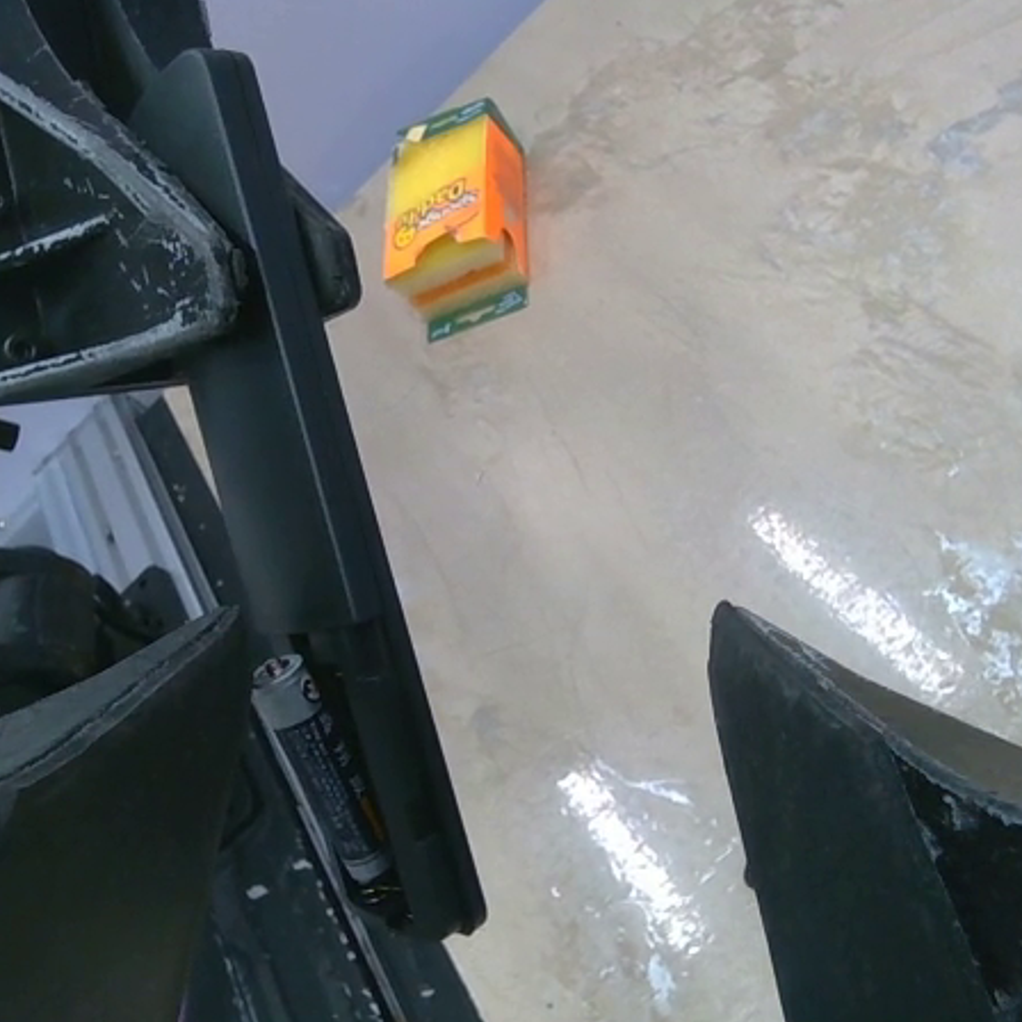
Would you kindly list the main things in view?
Sponge package, battery, black device, black gripper fingers, shiny beige surface

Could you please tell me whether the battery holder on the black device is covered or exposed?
Exposed, with no cover

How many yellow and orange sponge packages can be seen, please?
There is one yellow and orange sponge package.

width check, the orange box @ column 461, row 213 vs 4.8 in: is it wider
no

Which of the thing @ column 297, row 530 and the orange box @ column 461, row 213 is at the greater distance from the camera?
the orange box

